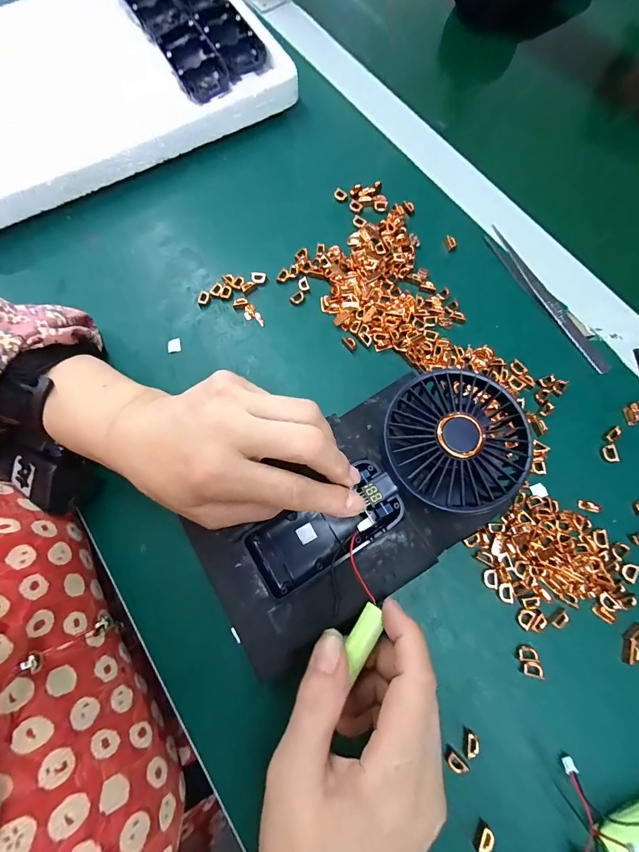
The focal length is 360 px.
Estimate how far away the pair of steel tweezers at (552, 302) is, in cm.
29.2
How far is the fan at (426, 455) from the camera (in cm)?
22.9
